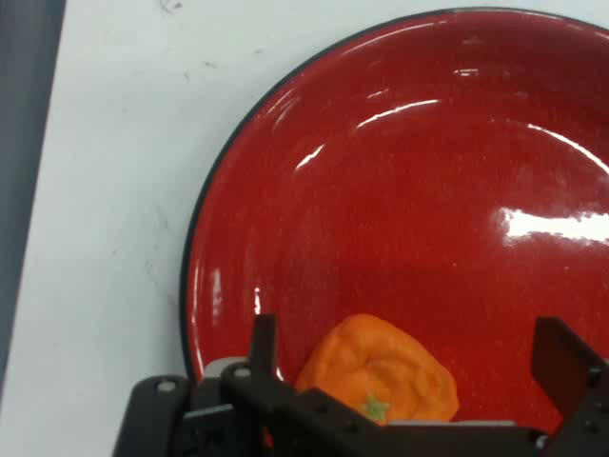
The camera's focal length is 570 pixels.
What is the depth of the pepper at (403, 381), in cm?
21.0
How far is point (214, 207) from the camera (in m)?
0.244
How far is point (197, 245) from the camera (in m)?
0.240
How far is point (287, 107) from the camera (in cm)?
26.0
